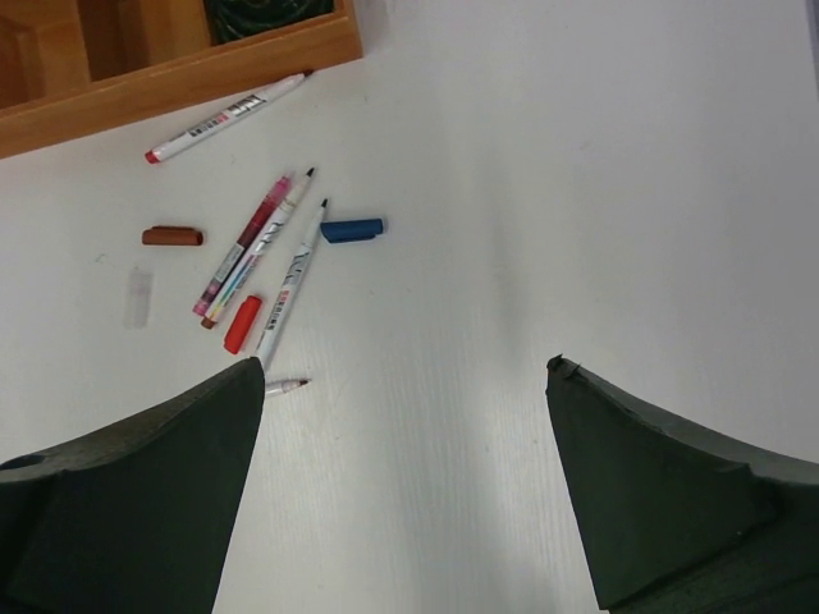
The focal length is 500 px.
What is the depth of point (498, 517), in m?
0.335
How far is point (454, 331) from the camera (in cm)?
33.8
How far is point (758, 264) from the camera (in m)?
0.317
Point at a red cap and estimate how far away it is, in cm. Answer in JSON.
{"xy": [241, 324], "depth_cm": 34.7}
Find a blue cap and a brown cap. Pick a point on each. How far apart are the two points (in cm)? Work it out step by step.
Blue cap: at (352, 229), depth ≈ 33.7 cm
Brown cap: at (173, 236), depth ≈ 35.2 cm
Difference in the image plane ≈ 12.9 cm
Depth difference = 35.2 - 33.7 = 1.5 cm
Total distance = sqrt(difference in the image plane^2 + depth difference^2) = sqrt(12.9^2 + 1.5^2) = 13.0 cm
